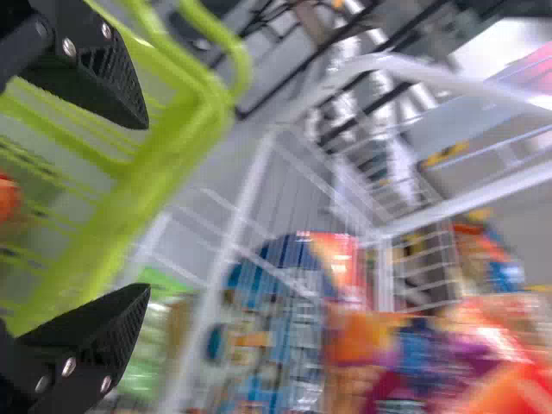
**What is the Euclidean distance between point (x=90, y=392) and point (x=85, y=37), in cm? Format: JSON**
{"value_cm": 11.9}

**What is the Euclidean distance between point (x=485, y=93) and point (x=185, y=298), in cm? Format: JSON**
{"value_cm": 47.5}

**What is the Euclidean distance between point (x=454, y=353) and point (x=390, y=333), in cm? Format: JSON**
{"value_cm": 5.3}

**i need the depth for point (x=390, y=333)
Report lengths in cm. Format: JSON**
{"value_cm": 30.3}

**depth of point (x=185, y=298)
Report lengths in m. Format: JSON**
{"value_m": 0.524}

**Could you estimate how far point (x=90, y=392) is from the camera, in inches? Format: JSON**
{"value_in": 4.1}

